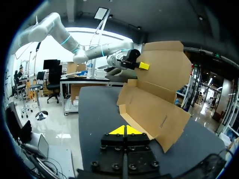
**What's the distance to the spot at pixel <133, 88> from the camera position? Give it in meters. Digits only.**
0.373

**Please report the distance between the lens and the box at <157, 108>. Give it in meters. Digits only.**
0.255

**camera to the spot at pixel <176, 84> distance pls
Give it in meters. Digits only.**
0.200

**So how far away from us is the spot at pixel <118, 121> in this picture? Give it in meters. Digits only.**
0.321

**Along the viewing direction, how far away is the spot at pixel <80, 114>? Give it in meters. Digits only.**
0.305

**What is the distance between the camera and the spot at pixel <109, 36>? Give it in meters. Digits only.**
2.668

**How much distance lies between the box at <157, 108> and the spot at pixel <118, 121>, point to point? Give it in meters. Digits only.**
0.165

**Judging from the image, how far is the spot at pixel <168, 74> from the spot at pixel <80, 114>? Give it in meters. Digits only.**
0.384

